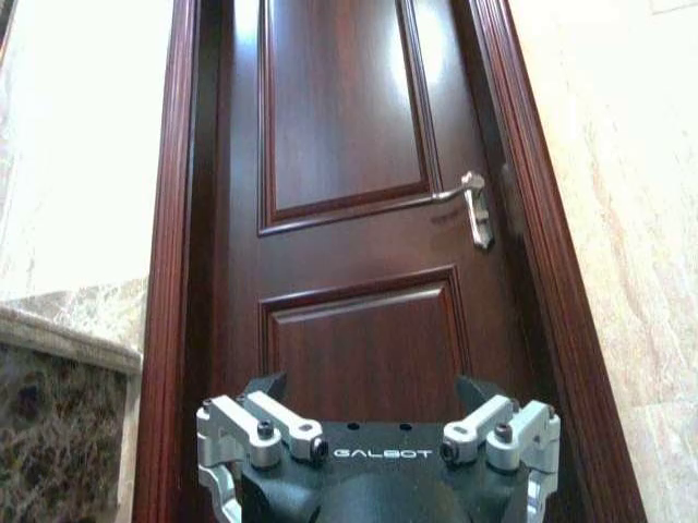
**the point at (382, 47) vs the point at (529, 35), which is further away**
The point at (382, 47), by depth.

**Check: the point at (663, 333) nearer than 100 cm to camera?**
Yes.

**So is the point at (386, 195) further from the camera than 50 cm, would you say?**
Yes.

